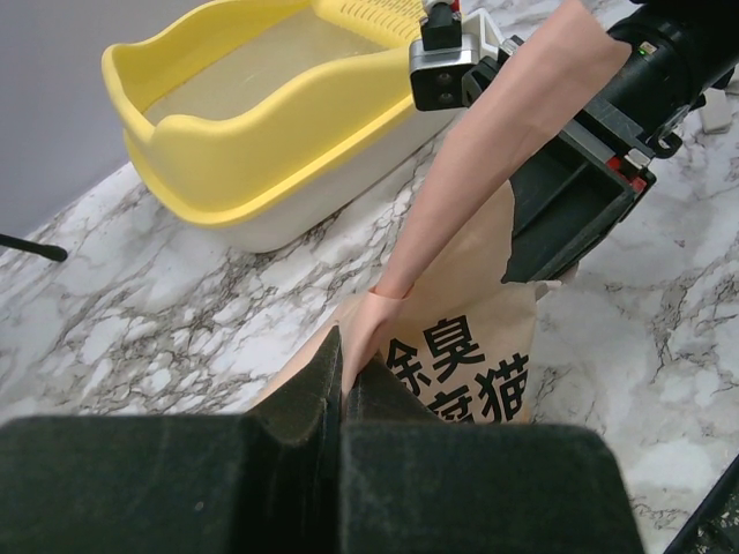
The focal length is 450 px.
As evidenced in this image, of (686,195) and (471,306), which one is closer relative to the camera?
(471,306)

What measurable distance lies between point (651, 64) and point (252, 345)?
1.165ft

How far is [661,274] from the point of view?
0.356m

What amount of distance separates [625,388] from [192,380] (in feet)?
1.168

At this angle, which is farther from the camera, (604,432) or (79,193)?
(79,193)

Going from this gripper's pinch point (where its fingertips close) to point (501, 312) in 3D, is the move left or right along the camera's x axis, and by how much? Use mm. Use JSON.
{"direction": "right", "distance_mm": 56}

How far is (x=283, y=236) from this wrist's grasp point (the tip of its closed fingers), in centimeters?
31.1

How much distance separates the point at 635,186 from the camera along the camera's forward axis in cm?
19.9

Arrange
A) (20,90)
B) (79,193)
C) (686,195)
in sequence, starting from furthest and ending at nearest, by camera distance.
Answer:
1. (79,193)
2. (20,90)
3. (686,195)

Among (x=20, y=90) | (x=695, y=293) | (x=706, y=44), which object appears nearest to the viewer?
(x=706, y=44)

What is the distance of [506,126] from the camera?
0.089m

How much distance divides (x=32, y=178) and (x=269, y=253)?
363 millimetres

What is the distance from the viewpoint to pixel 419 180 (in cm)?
47.2

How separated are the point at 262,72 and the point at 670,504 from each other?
0.606 metres

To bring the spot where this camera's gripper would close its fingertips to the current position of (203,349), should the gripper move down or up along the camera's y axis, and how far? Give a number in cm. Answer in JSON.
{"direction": "down", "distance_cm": 4.4}

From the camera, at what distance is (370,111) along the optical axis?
1.323 feet

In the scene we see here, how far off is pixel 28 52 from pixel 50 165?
0.134m

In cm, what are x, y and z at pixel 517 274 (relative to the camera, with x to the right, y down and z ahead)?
(6.6, -0.4, 20.6)

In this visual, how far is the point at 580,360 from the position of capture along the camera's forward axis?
1.103 ft

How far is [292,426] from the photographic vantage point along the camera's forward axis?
0.072 meters

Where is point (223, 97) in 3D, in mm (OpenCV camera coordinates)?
(-190, -235, 571)

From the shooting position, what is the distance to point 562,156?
0.211 m

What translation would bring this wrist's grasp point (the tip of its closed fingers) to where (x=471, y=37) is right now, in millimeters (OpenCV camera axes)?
(63, -158, 106)

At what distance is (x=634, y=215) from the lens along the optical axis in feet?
1.279

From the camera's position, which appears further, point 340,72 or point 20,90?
point 20,90

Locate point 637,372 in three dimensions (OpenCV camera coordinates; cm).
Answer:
(19.0, 6.4, 32.2)
